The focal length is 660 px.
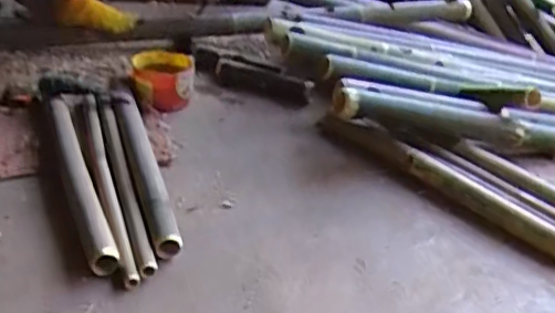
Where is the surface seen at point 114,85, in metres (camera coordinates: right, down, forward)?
(-0.386, -0.168, 1.578)

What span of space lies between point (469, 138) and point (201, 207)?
2.137 ft

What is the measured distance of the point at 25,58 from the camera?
1.530 metres

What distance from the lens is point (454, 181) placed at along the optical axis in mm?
1365

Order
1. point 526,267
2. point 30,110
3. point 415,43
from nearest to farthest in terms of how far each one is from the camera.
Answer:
point 526,267 → point 30,110 → point 415,43

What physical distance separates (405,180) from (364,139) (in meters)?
0.130

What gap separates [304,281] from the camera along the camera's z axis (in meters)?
1.093

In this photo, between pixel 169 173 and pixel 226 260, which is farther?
pixel 169 173

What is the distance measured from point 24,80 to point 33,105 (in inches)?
5.62

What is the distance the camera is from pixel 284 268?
1.085m

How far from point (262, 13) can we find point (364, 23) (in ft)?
1.156

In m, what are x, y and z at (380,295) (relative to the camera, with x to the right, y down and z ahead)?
(0.175, 0.236, 1.120)

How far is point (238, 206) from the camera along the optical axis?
126.7 cm

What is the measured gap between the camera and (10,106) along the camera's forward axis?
1.372m

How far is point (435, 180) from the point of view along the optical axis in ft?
4.527

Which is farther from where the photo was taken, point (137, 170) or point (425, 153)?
point (425, 153)

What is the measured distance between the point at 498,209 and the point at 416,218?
0.169m

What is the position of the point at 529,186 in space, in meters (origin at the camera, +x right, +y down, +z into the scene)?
(0.565, 0.067, 1.490)

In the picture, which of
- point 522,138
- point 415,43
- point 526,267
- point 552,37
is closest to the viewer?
point 526,267

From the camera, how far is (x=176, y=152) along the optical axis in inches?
55.81

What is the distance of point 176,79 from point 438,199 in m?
0.635

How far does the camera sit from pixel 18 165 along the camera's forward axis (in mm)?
1238

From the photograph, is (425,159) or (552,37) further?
(552,37)
